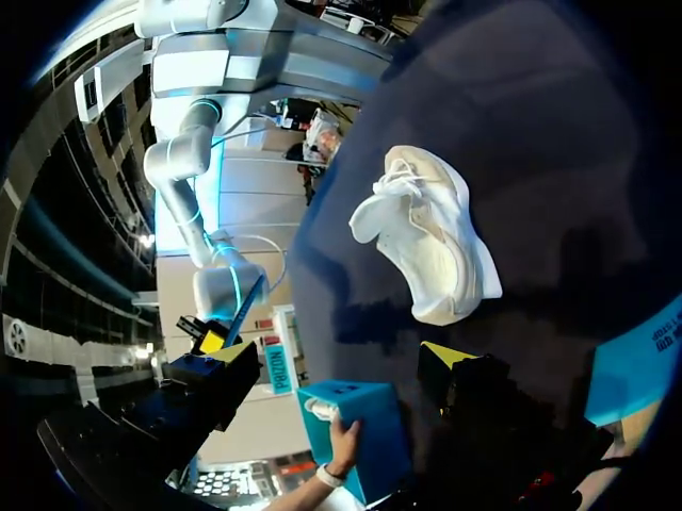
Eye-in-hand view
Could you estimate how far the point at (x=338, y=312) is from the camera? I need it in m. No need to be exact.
Roughly 0.66 metres.
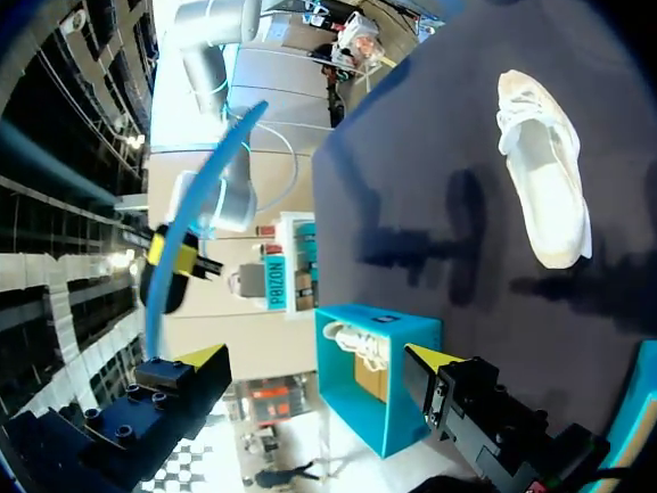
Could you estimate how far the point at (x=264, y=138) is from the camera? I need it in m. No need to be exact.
Roughly 2.07 metres.
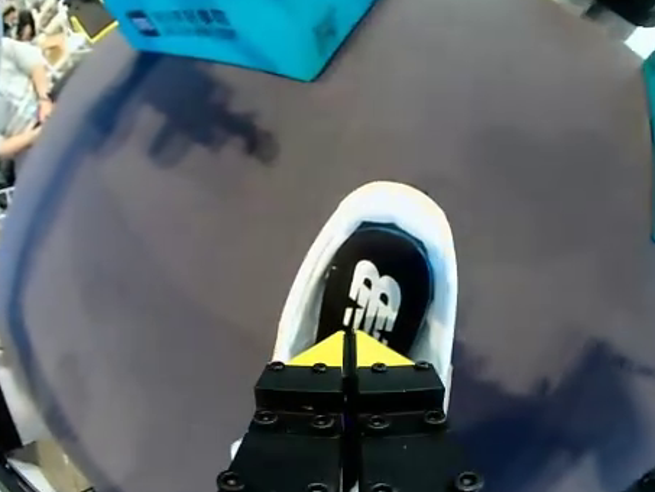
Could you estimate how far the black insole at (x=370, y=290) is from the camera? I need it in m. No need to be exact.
Roughly 0.14 metres.
